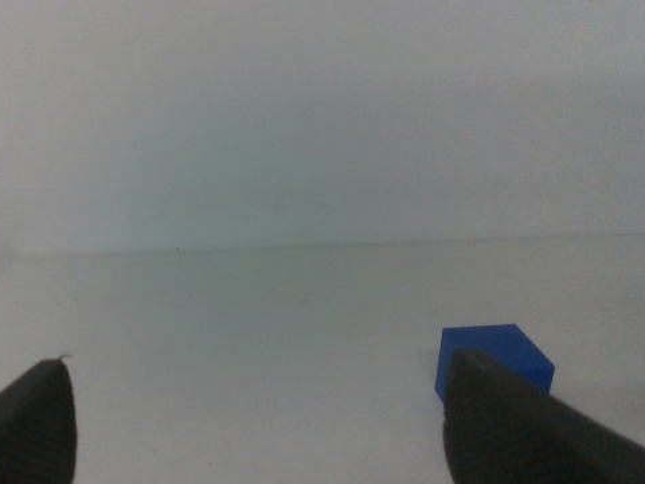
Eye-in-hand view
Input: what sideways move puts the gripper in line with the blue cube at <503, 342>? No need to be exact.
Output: The side-to-side move that centers the gripper on the blue cube at <503, 342> is 17 centimetres right.
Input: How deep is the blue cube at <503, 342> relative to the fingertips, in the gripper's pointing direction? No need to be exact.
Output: In the gripper's forward direction, the gap from the tips to the blue cube at <503, 342> measures 24 centimetres.
